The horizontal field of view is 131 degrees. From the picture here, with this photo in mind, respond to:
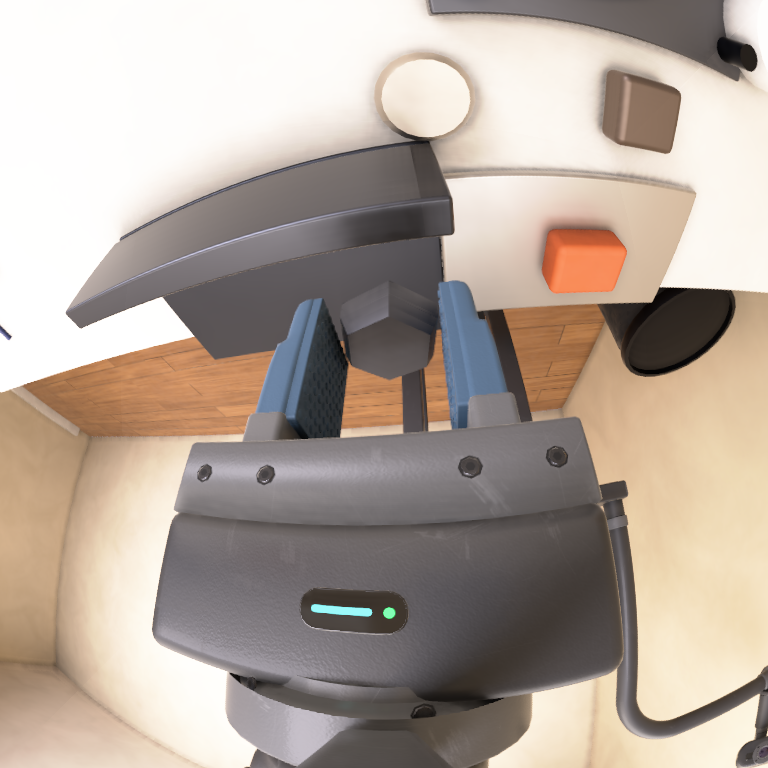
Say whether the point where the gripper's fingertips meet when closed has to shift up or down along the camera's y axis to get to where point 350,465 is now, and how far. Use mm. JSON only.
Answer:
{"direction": "down", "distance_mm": 39}

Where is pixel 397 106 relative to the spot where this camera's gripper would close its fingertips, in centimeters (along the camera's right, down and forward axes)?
(0.5, -12.6, 0.7)

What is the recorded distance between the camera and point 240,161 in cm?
17.3

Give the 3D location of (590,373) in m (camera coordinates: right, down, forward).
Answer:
(1.081, -0.055, 1.526)

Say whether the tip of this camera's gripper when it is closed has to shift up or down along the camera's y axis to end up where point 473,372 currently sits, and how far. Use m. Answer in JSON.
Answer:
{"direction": "down", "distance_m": 0.019}

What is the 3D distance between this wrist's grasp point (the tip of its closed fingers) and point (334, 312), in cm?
17.6

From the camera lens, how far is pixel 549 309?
49.99 inches

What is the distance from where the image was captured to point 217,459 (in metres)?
0.073

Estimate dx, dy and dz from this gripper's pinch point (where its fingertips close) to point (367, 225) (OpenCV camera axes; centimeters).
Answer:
(-0.9, -4.4, 0.1)

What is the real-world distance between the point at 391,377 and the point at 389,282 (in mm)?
39

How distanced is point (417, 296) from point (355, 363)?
35mm

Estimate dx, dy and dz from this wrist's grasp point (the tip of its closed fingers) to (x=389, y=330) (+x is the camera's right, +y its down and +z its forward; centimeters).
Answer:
(0.0, 0.3, -1.3)

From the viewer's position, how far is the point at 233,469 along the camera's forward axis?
71 millimetres

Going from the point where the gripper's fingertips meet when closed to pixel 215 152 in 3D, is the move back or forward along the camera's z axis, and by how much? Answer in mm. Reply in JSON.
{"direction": "forward", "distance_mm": 35}

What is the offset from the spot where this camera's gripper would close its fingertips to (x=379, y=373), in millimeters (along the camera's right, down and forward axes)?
(-4, 18, 5)

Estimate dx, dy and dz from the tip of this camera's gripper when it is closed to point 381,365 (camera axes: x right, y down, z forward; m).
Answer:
(-0.003, 0.015, 0.001)

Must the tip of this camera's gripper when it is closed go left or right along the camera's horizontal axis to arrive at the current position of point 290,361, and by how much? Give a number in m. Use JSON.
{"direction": "left", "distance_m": 0.030}

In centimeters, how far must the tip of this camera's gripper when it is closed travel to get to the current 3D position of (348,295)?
16.0

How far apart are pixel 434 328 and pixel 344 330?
33 mm

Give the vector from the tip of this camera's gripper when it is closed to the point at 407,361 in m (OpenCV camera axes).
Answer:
(0.007, 0.014, -0.001)
